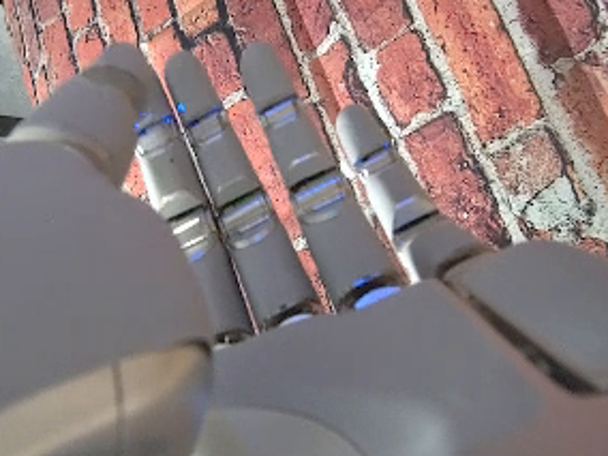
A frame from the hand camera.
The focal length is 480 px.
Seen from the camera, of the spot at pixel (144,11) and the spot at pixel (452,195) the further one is the spot at pixel (144,11).
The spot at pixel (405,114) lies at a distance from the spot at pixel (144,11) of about forty centimetres.
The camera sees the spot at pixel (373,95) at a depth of fifty-five centimetres.
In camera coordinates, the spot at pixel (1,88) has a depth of one hundred thirty-five centimetres.
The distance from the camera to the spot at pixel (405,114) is fifty-three centimetres.
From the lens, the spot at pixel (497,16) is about forty-eight centimetres away.
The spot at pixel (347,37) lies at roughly fifty-six centimetres from the camera.
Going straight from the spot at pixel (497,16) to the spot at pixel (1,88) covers one hundred forty-four centimetres.
